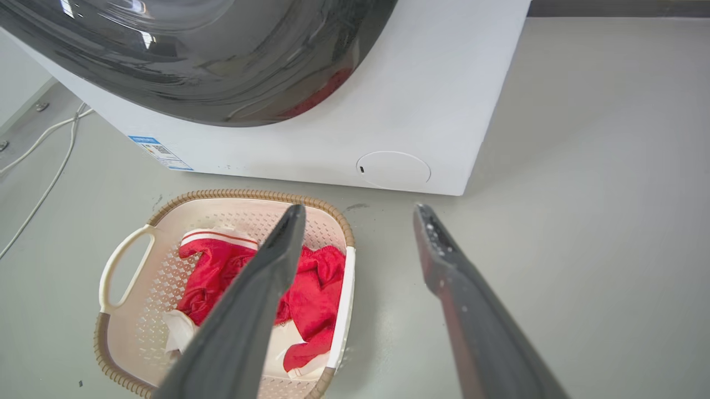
does the point at <376, 20> sit closer to the lens than the point at <354, 308> does
Yes or no? Yes
How far away does the basket near <183, 205> sit from the point where this was shot? Round it. Reply in plain English. I'd say 0.41 m.
Along the viewing direction, how far away is the point at <145, 48>? Round it. Reply in plain English. Looks like 0.29 m.
